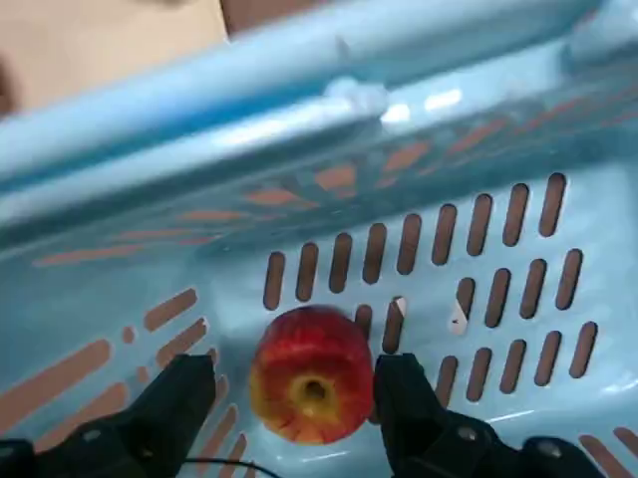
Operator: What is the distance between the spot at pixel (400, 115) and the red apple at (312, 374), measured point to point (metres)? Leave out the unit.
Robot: 0.148
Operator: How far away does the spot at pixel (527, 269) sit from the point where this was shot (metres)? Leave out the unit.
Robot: 0.232
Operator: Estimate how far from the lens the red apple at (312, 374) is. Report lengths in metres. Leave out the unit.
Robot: 0.188
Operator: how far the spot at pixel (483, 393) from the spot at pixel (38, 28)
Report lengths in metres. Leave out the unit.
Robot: 0.358
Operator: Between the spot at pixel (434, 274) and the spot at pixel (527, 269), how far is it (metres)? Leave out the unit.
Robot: 0.056
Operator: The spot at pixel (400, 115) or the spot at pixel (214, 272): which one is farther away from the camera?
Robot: spot at pixel (214, 272)
